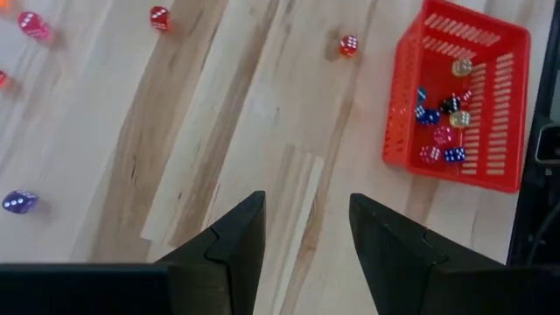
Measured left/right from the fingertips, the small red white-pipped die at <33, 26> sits two hundred three millimetres to the left.
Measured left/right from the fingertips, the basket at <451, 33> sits one hundred fifty-two millimetres to the right.
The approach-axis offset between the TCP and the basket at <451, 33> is one hundred ninety-nine millimetres.
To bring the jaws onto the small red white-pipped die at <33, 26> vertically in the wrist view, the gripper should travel seventy-eight millimetres up.
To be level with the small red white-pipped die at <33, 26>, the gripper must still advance one hundred forty-two millimetres.
